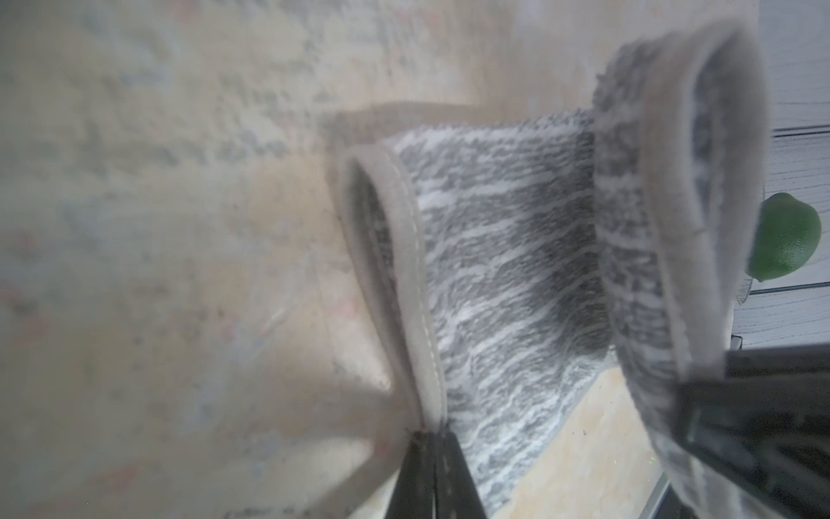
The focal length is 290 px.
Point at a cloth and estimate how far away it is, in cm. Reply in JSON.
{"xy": [488, 262], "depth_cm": 8.9}
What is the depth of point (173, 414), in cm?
5.9
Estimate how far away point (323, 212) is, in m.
0.07
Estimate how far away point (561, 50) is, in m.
0.12
